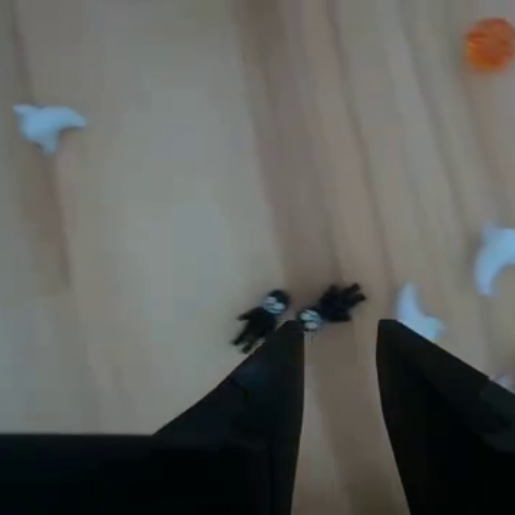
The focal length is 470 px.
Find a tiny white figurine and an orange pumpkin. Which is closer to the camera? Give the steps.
Tiny white figurine: at (45, 121), depth ≈ 23.9 cm
Orange pumpkin: at (491, 40), depth ≈ 21.7 cm
Comparison: 21.7 < 23.9
Closer to the camera: orange pumpkin
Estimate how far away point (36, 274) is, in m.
0.243
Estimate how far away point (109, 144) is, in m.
0.241
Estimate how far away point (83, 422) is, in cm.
23.8
